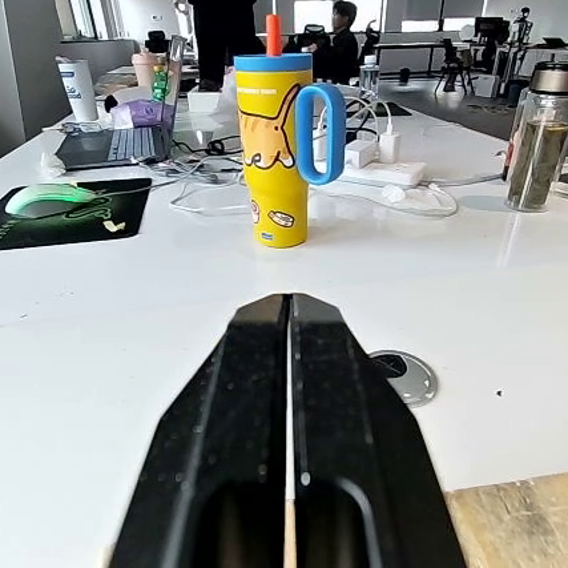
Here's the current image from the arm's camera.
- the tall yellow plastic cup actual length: 20.5 cm.
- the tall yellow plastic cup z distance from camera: 40.4 cm.
